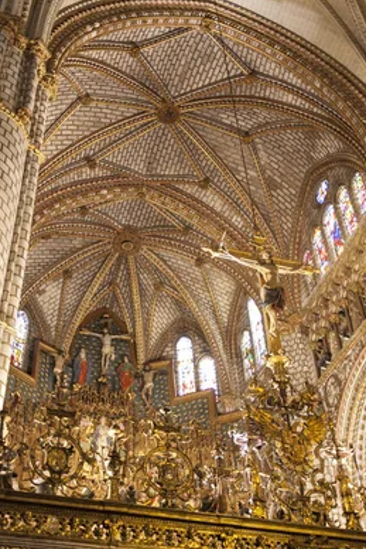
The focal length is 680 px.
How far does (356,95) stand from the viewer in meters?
14.1

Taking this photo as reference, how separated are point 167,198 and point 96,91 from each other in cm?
404

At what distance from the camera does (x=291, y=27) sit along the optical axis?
15.0m

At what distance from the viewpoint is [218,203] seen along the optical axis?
1929 cm

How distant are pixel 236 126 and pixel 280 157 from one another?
56.2 inches

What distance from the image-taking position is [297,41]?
1488cm

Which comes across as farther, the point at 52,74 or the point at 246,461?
the point at 52,74

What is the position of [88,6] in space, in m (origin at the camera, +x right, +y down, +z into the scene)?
(-1.87, -5.30, 13.17)

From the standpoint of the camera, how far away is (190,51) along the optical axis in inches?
648

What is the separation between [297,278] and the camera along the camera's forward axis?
17.5 metres

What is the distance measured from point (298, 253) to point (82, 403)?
7042 mm

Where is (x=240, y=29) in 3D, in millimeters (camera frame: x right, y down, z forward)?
(1287, -5464, 15035)

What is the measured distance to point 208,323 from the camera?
21007 mm

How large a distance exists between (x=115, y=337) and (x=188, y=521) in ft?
52.7

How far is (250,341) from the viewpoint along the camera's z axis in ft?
64.3

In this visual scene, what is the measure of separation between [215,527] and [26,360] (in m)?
14.8

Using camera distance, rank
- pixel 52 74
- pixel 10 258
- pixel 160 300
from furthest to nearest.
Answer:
pixel 160 300
pixel 52 74
pixel 10 258

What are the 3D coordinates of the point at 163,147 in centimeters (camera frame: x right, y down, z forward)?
(-55, -351, 1865)

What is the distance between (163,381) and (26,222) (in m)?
12.8

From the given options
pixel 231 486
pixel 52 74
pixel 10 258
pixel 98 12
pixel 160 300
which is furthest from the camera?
pixel 160 300

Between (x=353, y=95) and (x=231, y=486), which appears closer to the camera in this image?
(x=231, y=486)

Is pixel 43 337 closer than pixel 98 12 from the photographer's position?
No

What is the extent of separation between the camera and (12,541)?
17.3ft
